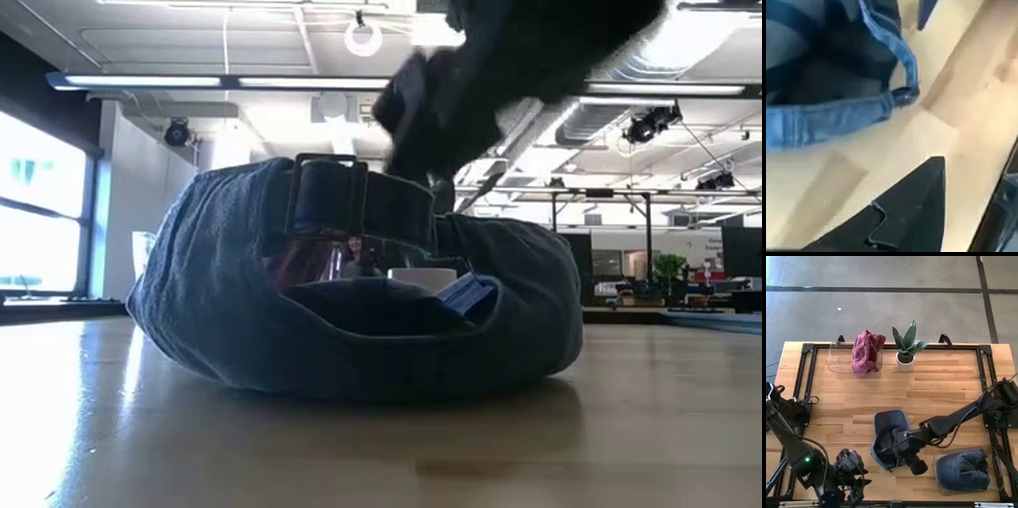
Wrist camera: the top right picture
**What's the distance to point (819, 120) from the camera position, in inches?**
9.6

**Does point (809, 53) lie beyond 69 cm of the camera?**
no

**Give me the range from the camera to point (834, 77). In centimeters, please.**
31.3

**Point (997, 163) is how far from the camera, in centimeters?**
33.0

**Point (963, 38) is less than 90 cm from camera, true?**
yes

